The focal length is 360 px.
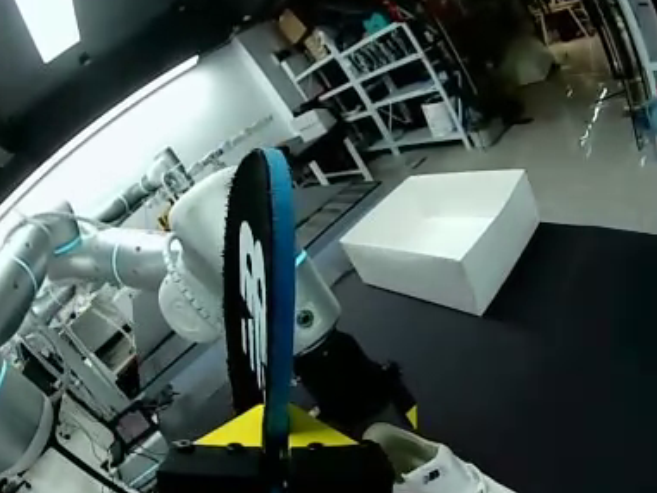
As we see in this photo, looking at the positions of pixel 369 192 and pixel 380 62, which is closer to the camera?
pixel 369 192

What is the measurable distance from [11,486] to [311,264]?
14.841 ft

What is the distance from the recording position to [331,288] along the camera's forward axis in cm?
101.6

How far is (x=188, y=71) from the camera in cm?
415.2

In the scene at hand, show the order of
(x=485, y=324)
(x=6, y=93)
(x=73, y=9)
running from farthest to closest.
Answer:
(x=6, y=93)
(x=73, y=9)
(x=485, y=324)

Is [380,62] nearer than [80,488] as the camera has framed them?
No

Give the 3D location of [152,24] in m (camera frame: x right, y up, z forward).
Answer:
(-2.153, 2.978, 3.691)

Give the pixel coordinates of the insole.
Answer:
(256, 318)

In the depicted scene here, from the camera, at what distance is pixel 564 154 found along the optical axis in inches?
93.90

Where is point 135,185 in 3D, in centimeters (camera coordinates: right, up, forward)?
(-85.9, 29.2, 145.4)

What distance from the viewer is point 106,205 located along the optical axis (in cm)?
132.3

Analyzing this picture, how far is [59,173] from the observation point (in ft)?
11.342

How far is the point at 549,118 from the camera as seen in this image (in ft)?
9.876

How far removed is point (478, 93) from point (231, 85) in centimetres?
307.5

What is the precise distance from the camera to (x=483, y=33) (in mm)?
3960

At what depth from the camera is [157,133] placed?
3.985m

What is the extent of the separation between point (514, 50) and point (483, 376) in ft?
16.565

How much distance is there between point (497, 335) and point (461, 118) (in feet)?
10.439
